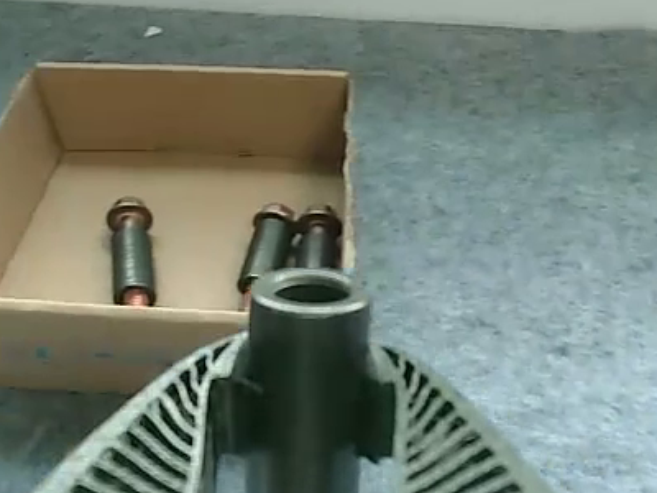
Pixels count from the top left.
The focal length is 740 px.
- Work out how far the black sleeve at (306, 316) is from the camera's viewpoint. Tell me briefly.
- Its depth is about 4.1 inches.
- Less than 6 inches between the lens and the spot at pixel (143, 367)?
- No.
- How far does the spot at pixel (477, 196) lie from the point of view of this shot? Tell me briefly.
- The spot at pixel (477, 196) sits about 14.4 inches away.
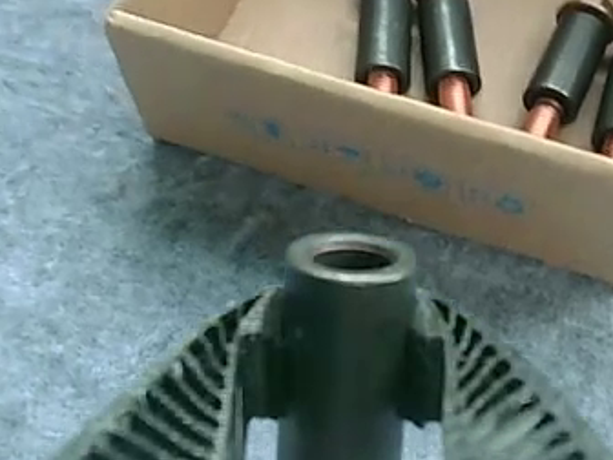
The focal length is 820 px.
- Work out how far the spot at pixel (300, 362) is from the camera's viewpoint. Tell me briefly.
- Its depth is about 4.6 inches.
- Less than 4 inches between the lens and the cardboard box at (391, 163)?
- No.
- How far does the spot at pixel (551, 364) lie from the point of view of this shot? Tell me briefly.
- The spot at pixel (551, 364) sits about 8.6 inches away.
